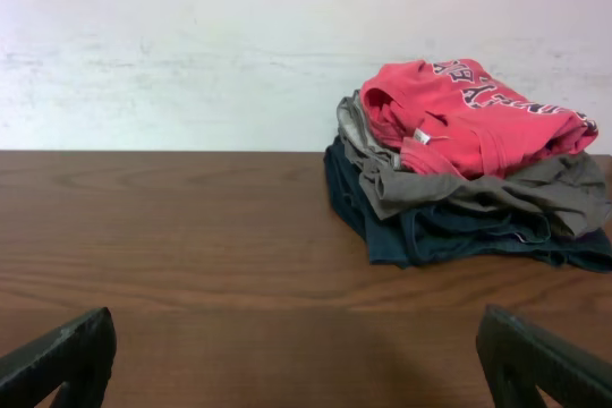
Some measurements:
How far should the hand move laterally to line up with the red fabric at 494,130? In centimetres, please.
About 18.4 centimetres to the right.
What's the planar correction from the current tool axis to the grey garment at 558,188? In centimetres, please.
Shift 25.7 centimetres to the right and 6.5 centimetres down.
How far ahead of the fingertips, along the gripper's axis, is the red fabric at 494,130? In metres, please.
About 0.264 metres.
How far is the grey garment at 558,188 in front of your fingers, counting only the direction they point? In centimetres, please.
I'd say 26.0 centimetres.
